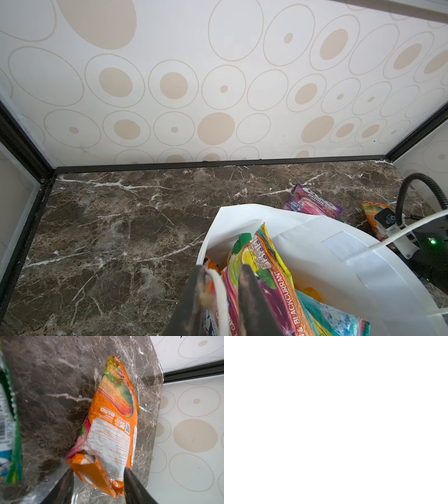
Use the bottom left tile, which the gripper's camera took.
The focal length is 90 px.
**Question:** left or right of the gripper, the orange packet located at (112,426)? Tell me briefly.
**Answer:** Right.

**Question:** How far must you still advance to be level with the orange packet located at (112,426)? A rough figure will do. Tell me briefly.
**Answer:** It's 2 centimeters.

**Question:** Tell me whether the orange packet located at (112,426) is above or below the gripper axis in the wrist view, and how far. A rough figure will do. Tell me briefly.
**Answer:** Moving 4 centimeters up aligns it.

